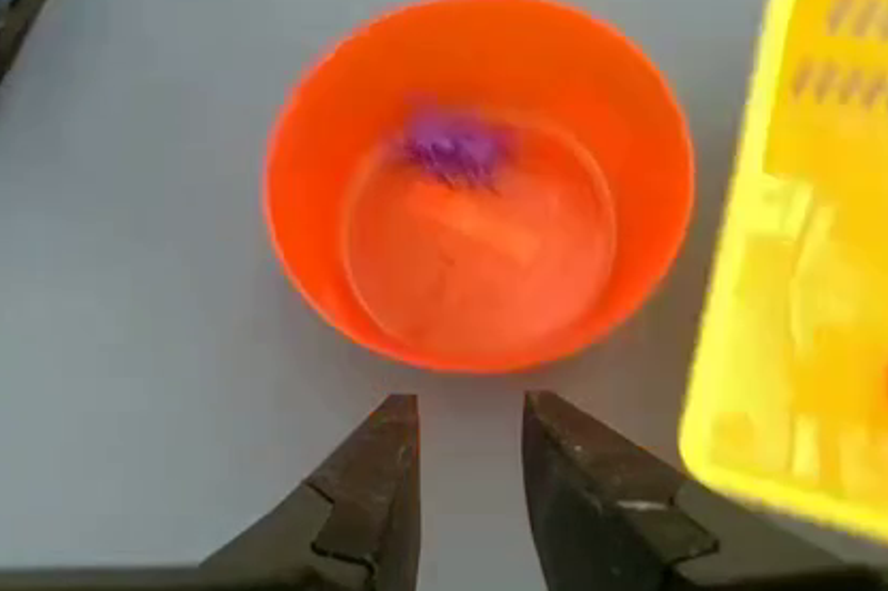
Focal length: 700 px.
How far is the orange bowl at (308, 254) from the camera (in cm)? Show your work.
True span: about 11.8 cm
Edge pixels: (265, 182), (692, 182)
Span in pixels = 692 - 265 = 427 px
Distance = focal length * true span / span in pixels = 700 * 11.8 / 427 = 19.3 cm
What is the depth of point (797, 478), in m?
0.192
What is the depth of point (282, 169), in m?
0.205
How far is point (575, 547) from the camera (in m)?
0.081
